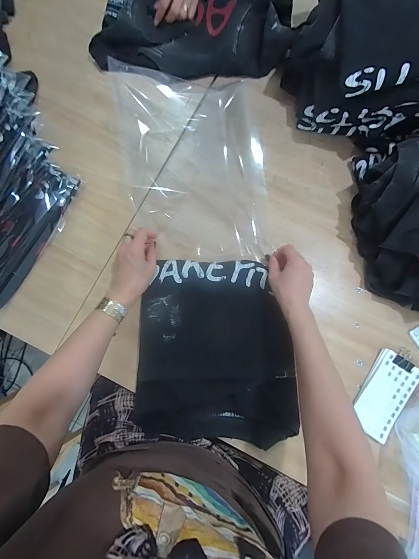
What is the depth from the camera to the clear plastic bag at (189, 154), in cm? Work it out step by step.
Edges: (194, 81), (194, 260)
Actual size across the line of sight ≈ 34.9 cm
Apparent size = 260 − 81 = 179 px
Focal length ≈ 260 px
Distance = focal length × actual size / apparent size = 260 × 34.9 / 179 = 50.7 cm
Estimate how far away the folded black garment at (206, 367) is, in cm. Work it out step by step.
Edges: (216, 262), (216, 437)
Actual size across the line of sight ≈ 30.8 cm
Apparent size = 437 − 262 = 175 px
Distance = focal length × actual size / apparent size = 260 × 30.8 / 175 = 45.8 cm
